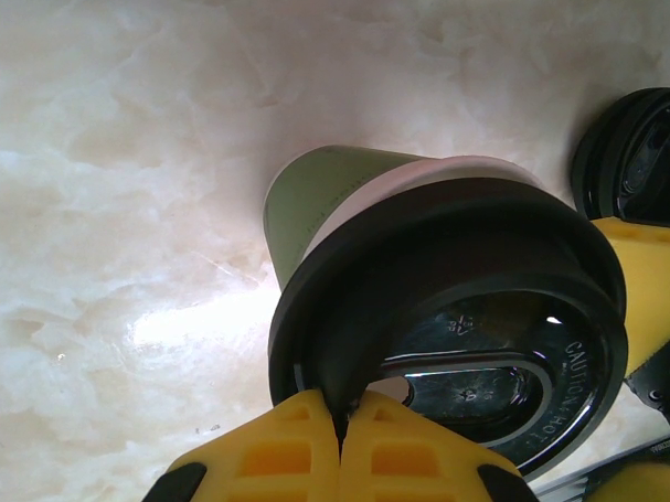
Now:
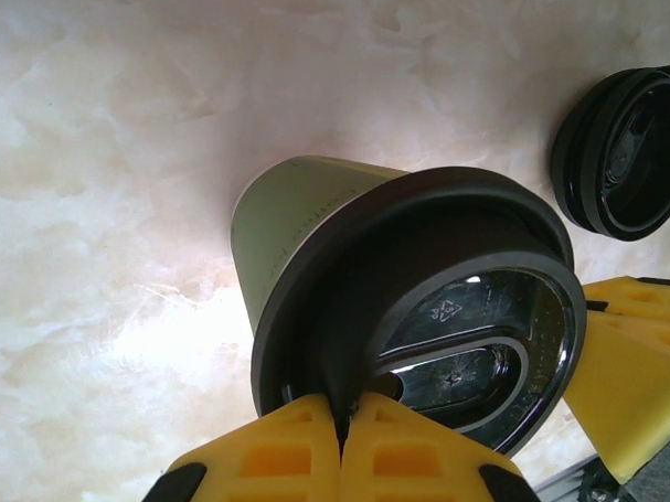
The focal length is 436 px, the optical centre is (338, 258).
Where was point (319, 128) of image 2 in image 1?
[365, 124]
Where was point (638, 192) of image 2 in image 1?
[652, 203]
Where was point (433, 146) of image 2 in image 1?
[464, 147]
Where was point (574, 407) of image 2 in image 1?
moved
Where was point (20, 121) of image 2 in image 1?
[116, 100]
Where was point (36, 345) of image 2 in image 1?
[104, 299]
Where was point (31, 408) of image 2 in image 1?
[93, 356]
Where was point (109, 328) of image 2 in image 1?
[167, 289]
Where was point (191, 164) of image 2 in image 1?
[253, 148]
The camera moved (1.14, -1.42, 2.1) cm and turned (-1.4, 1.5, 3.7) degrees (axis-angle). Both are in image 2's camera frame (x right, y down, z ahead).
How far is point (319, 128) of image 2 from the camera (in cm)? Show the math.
Same point in image 1: (365, 124)
Lens distortion: small
Without the rotation = (365, 124) rotated by (1.4, -1.5, -3.7) degrees = (345, 111)
Parallax in x = 345 - 319 = 26 px
Pixels from centre = 345 - 338 = 7 px
Depth = (focal length * move right - pixels from centre * move ahead) / parallax = (436 * 1.14 - 7 * 2.1) / 26 = (497.04 - 14.7) / 26 = 482.34 / 26 = 18.6 cm
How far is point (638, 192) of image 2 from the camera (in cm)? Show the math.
Same point in image 1: (652, 203)
Lens distortion: small
Without the rotation = (652, 203) rotated by (1.4, -1.5, -3.7) degrees = (632, 174)
Parallax in y = 174 - 192 = -18 px
Pixels from centre = 174 - 258 = -84 px
Depth = (focal length * move down - pixels from centre * move ahead) / parallax = (436 * (-1.42) - (-84) * 2.1) / (-18) = (-619.12 - (-176.4)) / (-18) = -442.72 / (-18) = 24.6 cm
